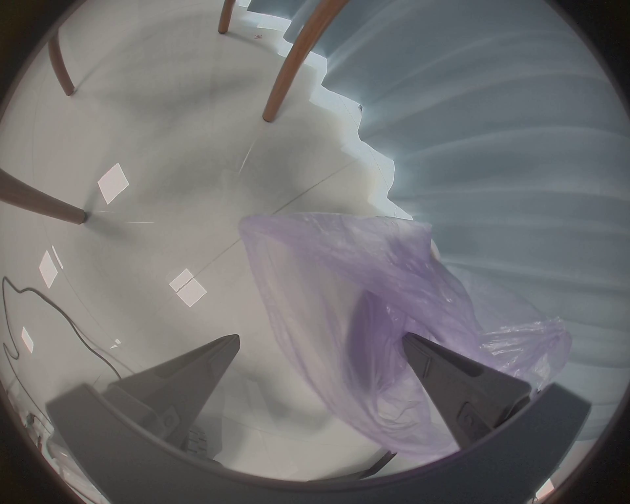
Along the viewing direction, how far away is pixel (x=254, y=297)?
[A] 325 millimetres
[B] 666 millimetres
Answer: A
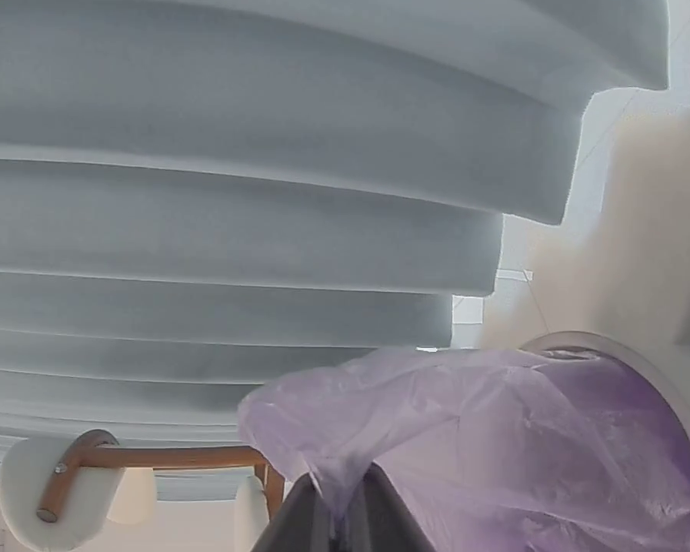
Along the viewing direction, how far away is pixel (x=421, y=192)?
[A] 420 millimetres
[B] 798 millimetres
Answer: A
